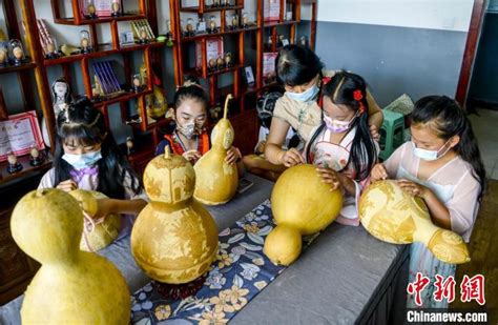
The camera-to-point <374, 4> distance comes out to 4.22 metres.
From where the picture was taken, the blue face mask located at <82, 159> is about 1.96 metres away.
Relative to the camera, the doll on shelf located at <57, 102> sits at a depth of 2.71 metres.
